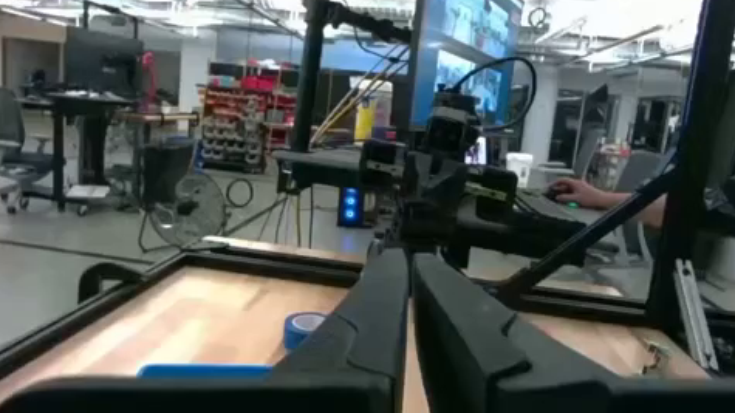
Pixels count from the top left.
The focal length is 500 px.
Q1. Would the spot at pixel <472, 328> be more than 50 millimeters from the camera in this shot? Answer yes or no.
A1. Yes

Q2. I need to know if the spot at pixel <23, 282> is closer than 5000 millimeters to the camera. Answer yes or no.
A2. Yes

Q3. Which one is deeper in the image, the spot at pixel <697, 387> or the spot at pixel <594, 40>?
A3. The spot at pixel <594, 40>

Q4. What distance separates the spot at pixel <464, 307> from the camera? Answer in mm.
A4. Roughly 79 millimeters

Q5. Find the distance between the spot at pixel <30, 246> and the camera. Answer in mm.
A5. Roughly 2556 millimeters

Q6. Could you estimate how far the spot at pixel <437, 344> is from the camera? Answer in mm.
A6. Roughly 83 millimeters

